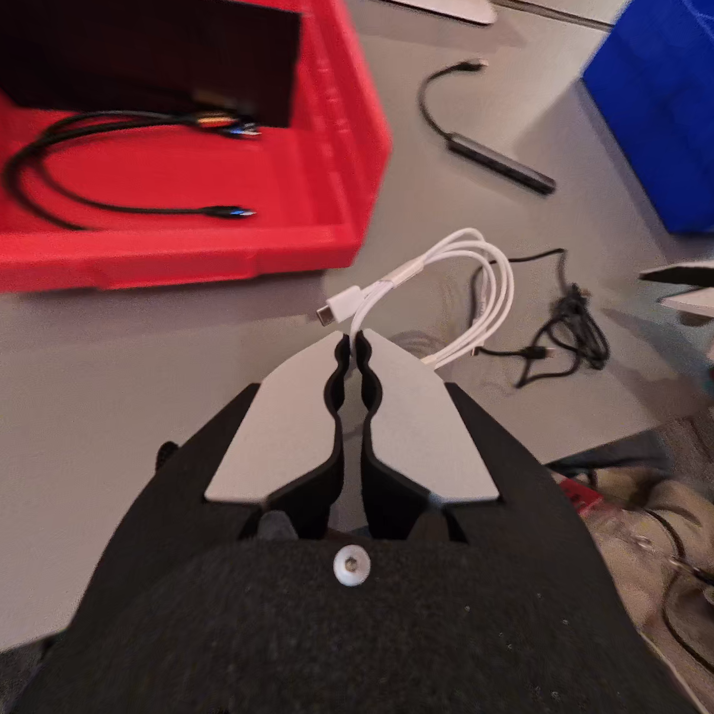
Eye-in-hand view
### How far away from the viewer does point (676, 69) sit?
12.7 inches

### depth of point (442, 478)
2.6 inches

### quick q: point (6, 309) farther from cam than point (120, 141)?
No

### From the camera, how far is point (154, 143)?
8.6 inches

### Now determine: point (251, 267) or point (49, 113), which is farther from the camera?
Point (49, 113)

